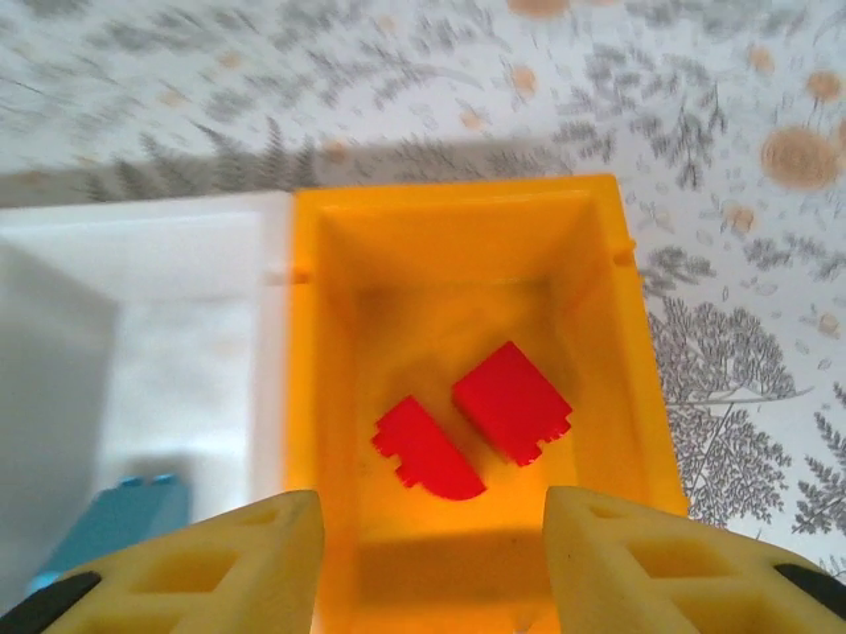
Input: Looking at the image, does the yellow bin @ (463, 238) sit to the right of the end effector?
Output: yes
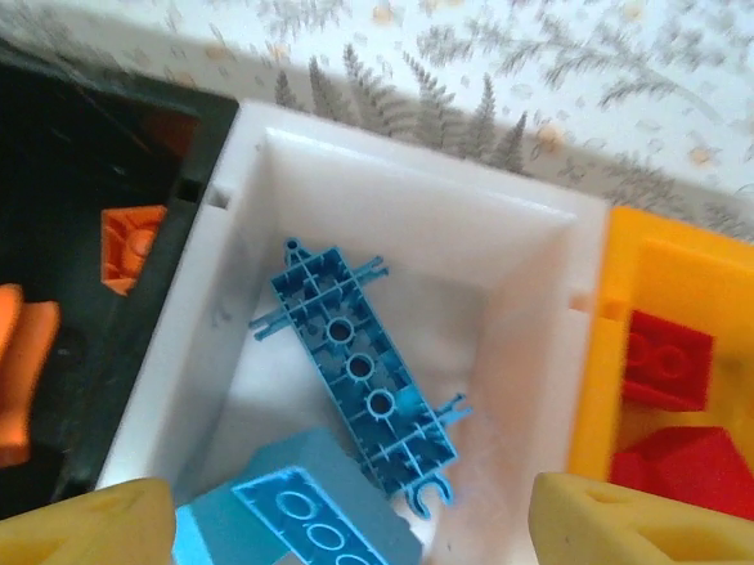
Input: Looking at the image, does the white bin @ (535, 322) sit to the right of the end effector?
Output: yes
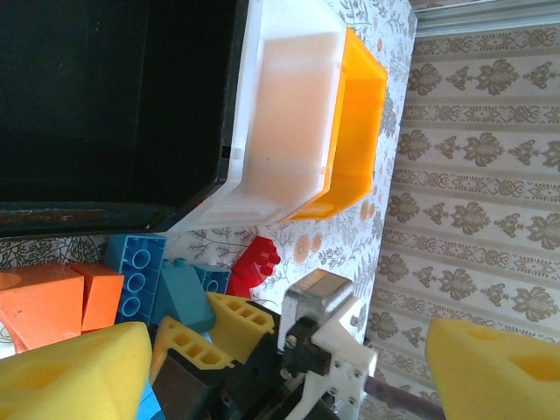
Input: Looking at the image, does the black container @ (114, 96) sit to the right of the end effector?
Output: no
